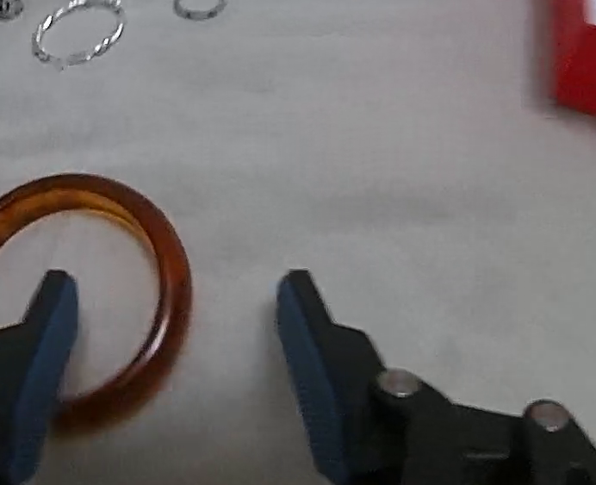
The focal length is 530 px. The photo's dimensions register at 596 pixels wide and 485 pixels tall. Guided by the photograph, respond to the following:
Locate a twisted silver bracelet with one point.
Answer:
(78, 28)

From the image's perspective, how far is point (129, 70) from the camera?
172 millimetres

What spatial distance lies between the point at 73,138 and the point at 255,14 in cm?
8.2

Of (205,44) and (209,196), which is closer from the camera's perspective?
(209,196)

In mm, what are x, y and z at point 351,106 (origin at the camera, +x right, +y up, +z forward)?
(18, 43, 167)

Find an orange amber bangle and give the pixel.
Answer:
[167,244]

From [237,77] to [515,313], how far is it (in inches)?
4.58

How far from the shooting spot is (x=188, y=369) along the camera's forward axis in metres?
0.133

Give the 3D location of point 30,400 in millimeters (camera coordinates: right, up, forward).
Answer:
(-46, -30, 83)

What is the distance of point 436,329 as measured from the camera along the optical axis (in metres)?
0.139

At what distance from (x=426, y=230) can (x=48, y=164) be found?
0.120 m

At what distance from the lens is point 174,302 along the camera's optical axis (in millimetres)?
132

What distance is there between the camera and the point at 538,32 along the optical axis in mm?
182

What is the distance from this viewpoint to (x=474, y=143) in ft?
0.530

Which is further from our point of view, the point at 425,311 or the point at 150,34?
the point at 150,34

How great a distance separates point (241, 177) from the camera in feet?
0.512

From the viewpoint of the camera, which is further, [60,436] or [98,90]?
[98,90]

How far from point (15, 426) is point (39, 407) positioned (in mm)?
14

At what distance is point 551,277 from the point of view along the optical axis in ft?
0.472
